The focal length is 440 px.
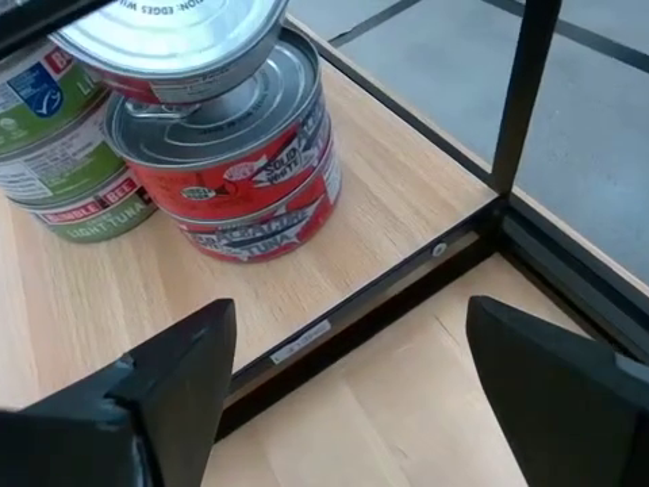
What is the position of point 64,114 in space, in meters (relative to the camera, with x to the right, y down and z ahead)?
(-0.107, -0.053, 0.173)

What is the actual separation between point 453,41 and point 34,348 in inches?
56.65

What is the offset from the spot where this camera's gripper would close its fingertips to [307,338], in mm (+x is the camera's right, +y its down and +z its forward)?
(-13, 21, 75)

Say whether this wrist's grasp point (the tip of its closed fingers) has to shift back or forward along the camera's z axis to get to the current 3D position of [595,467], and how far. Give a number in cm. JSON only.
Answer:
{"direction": "back", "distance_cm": 4.3}

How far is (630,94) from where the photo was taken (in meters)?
1.13

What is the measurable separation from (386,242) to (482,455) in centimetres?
9.5

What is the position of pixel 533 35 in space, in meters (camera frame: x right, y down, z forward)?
(0.067, -0.067, 0.142)

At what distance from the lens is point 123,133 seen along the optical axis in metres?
0.17

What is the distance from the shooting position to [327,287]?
18.9 centimetres

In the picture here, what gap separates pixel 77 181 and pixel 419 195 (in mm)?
157

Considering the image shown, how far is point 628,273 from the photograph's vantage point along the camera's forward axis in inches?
7.90

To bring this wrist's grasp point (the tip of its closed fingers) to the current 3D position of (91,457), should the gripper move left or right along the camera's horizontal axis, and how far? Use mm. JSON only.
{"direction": "left", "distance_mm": 32}

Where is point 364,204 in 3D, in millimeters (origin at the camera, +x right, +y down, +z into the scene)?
(19, -18, 211)

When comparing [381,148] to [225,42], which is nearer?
[225,42]

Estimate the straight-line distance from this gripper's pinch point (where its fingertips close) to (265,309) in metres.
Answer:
0.09

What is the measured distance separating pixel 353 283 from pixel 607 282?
0.363 ft

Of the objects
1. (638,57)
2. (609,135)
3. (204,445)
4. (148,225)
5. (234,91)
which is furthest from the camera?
(638,57)

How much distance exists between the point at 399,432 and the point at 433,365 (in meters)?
0.03

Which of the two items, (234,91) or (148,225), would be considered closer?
(234,91)

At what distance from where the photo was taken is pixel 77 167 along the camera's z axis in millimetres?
188

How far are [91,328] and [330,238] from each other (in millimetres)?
118

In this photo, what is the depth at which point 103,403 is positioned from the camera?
57 mm

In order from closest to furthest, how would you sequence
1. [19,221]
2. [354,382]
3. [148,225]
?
[354,382] < [148,225] < [19,221]

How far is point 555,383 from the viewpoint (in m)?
0.07

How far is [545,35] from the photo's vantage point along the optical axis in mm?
141

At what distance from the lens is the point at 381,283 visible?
0.632ft

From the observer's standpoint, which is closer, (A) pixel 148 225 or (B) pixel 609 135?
(A) pixel 148 225
